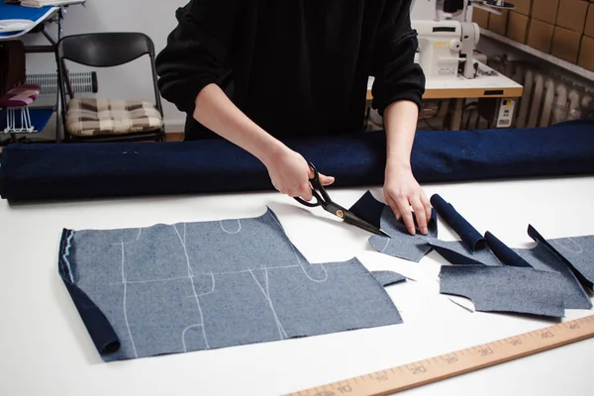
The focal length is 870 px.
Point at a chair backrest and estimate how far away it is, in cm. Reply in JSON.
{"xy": [104, 55], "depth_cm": 358.8}
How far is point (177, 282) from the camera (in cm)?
176.0
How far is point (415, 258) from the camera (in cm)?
187.3
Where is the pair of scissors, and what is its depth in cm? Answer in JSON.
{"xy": [335, 206], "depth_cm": 198.3}
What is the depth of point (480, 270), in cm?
182.4
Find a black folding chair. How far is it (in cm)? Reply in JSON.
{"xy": [108, 110], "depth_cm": 354.6}
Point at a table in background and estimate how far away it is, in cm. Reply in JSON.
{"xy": [466, 90], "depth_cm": 323.8}
